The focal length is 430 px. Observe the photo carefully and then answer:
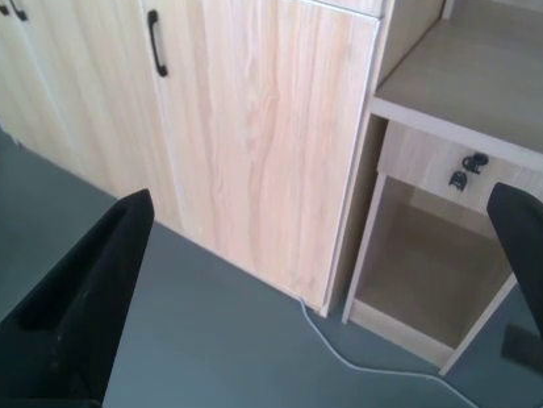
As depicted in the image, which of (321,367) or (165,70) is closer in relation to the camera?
(165,70)

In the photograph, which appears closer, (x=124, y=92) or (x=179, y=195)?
(x=124, y=92)

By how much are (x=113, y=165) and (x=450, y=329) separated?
91.8cm

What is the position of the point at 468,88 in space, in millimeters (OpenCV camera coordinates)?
(292, -169, 640)

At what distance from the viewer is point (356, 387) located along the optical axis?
0.979 metres

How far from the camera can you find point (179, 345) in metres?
1.032

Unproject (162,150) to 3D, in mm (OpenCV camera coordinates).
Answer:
(-243, -117, 978)

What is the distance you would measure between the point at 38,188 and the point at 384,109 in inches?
44.54

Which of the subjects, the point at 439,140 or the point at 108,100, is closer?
the point at 439,140

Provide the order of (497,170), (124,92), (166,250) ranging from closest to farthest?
1. (497,170)
2. (124,92)
3. (166,250)

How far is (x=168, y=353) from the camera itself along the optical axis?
102.0 centimetres

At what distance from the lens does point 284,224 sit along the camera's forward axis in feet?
2.969

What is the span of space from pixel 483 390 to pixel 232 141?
79.9cm

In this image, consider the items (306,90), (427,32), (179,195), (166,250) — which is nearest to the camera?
(306,90)

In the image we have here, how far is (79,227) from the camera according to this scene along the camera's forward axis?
1.243m

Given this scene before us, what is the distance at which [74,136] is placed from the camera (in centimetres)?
116.2

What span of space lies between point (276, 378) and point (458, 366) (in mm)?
434

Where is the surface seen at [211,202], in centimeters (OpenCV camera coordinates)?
(-13.7, -0.2, 99.8)

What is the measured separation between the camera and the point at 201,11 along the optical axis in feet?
2.271

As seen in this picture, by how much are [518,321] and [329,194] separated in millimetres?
681

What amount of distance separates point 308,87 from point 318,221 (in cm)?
27.7

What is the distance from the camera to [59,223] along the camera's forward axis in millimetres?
1253

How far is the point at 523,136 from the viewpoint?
1.866 ft
